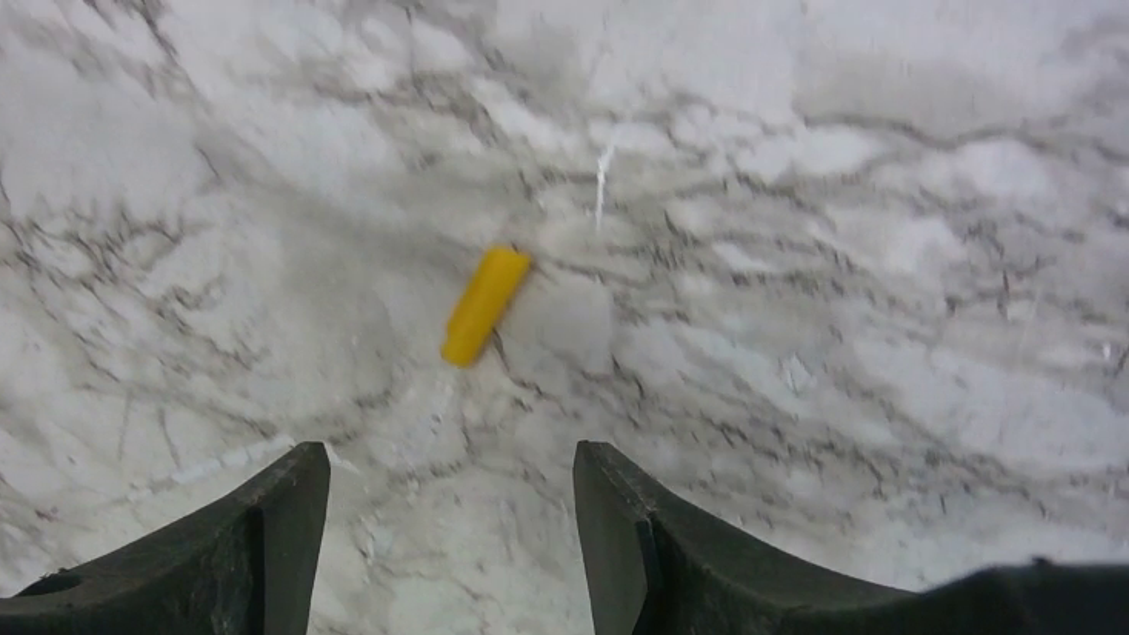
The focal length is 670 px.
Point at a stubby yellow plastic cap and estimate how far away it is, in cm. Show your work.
Pixel: (480, 308)
Opposite edges: (448, 362), (514, 249)
Span in pixels = √((514 − 448)² + (362 − 249)²) = 131 px
Physical span ≈ 4.2 cm
Depth = focal length × physical span / span in pixels = 670 × 4.2 / 131 = 21.5 cm
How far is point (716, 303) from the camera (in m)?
0.196
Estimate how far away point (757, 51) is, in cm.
18.2
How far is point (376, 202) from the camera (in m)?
0.224
